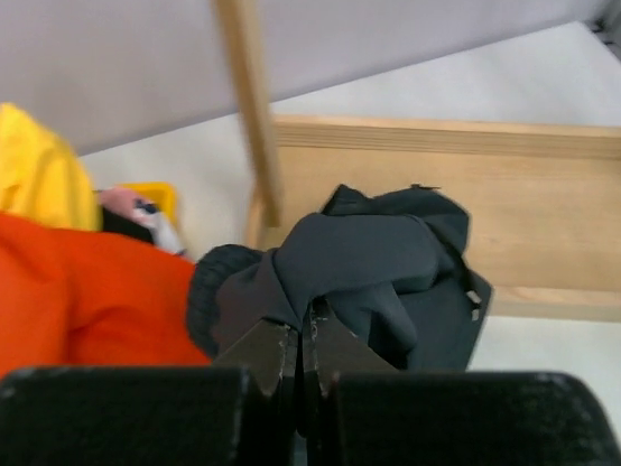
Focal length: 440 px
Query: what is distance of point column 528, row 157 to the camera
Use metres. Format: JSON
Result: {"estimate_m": 0.580}
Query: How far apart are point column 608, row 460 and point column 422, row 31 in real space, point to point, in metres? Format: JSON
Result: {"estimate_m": 0.686}
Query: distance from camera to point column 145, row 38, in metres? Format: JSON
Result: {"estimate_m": 0.493}
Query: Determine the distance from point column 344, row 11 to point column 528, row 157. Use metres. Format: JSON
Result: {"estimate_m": 0.309}
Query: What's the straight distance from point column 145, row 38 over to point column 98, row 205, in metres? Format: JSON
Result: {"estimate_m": 0.225}
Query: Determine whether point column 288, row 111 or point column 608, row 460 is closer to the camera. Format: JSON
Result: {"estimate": "point column 608, row 460"}
